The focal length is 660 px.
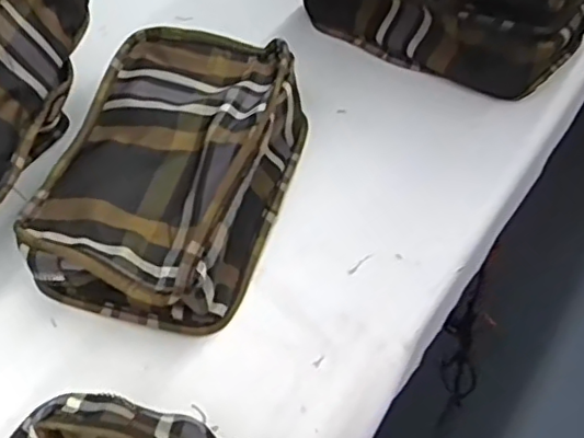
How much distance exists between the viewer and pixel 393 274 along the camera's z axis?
0.375 metres

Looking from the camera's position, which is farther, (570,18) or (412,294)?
(570,18)

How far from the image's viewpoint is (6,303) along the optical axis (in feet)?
1.195

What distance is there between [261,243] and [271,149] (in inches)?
2.55

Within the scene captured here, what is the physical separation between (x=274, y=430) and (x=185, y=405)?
4.5 cm

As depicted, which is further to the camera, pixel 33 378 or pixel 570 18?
pixel 570 18

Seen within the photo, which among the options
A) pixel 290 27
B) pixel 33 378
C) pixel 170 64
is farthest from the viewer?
pixel 290 27

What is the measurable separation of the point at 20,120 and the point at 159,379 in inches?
6.29

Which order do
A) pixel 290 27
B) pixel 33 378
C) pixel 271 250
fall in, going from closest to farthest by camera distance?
pixel 33 378 → pixel 271 250 → pixel 290 27

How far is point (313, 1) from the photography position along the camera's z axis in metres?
0.525

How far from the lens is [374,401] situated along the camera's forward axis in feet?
1.099

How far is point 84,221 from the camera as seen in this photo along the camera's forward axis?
337 mm

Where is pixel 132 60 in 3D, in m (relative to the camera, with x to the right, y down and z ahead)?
(-0.107, -0.105, 0.424)

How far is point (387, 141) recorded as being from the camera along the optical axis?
45.3cm

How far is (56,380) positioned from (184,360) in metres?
0.068

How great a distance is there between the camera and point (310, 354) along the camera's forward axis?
1.130 feet

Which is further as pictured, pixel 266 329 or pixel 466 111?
pixel 466 111

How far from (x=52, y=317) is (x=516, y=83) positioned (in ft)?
1.095

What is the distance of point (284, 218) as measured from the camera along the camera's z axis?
39.9cm

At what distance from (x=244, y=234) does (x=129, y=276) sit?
0.078m

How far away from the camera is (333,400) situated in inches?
12.94

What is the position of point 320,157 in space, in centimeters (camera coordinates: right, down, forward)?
(1.8, -4.1, 44.0)

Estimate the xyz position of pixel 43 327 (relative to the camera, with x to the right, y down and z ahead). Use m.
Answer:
(-0.138, 0.060, 0.355)
